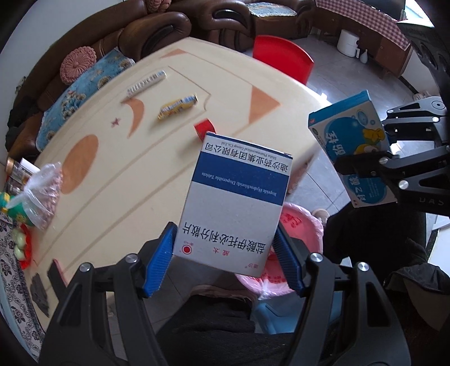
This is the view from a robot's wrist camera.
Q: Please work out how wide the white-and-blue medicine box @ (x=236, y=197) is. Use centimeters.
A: 5.9 cm
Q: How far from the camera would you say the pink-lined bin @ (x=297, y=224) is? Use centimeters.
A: 49.1 cm
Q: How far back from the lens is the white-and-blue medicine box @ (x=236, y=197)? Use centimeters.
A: 10.4 cm
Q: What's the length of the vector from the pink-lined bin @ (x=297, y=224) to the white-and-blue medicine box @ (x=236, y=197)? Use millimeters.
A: 460 mm
